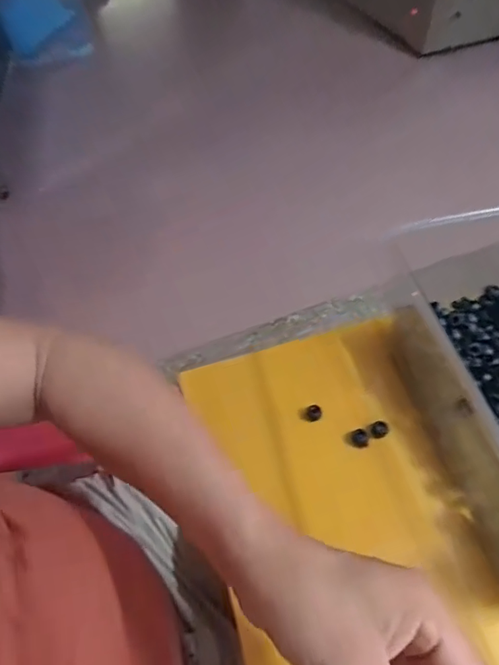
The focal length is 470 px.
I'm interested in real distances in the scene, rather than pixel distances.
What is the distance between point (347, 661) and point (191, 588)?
273 millimetres

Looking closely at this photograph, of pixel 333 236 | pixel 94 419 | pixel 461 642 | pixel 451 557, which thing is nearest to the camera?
pixel 461 642

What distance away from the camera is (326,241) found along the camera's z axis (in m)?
1.25

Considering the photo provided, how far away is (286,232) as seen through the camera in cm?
110.9

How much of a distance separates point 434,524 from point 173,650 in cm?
23.6

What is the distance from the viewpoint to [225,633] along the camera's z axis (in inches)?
16.44

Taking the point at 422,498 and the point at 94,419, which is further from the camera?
the point at 422,498

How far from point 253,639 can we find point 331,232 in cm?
106.0

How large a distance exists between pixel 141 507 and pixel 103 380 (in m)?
0.18

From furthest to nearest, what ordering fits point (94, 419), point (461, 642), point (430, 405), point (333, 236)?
1. point (333, 236)
2. point (430, 405)
3. point (94, 419)
4. point (461, 642)

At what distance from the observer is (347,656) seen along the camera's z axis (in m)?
0.20

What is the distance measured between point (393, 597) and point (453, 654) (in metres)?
0.04

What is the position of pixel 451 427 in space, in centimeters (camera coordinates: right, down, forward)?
(18.3, 8.6, 42.5)

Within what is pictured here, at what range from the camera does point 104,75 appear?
262mm

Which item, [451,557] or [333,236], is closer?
[451,557]

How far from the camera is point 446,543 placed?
15.32 inches

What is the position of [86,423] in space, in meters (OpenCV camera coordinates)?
(-0.115, 0.064, 0.332)

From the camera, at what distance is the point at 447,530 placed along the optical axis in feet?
1.29

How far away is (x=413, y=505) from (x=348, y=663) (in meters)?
0.23

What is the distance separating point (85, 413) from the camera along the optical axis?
333 mm

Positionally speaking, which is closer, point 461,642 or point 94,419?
point 461,642

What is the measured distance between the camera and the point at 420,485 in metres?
0.41

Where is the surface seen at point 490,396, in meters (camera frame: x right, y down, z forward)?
(0.219, 0.058, 0.424)
